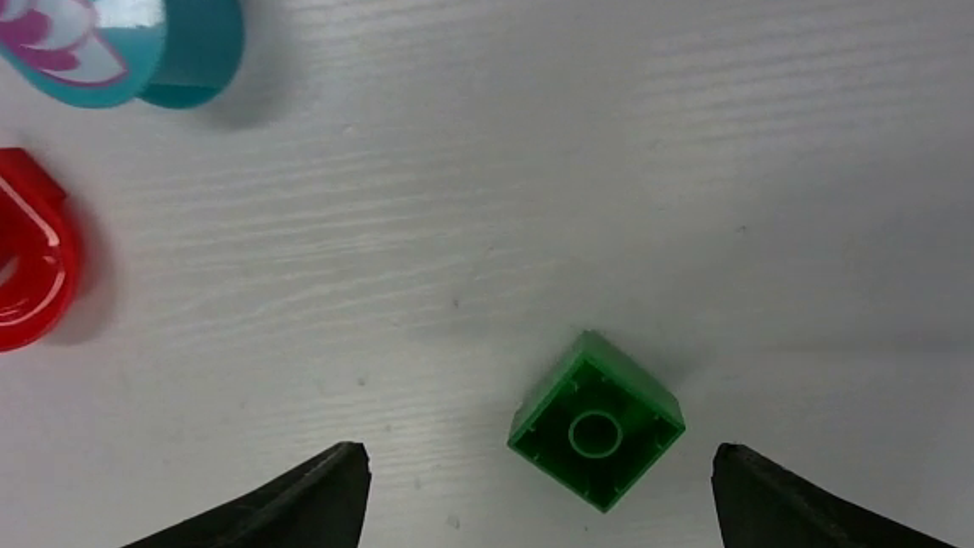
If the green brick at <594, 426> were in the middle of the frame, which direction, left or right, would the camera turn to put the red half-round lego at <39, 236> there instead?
Left
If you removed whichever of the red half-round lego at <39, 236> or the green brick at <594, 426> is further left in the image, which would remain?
The green brick
